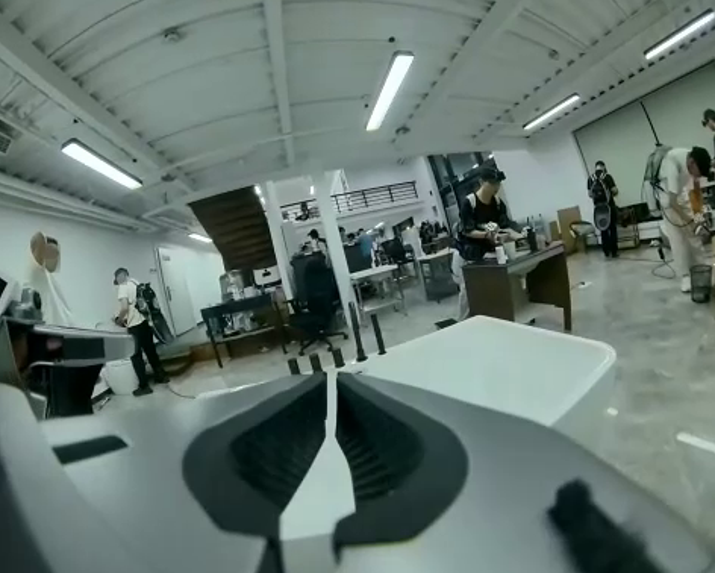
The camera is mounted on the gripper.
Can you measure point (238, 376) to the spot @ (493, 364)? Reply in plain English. The estimated distance from the spot @ (493, 364) to point (238, 376) is 9.0 ft.
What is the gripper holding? The gripper doesn't appear to be holding anything.
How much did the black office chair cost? Can't tell from the photo.
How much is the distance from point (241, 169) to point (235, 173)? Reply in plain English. Point (241, 169) and point (235, 173) are 0.4 ft apart.
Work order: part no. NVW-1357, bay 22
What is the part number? NVW-1357
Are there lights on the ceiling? Yes, several long lights.
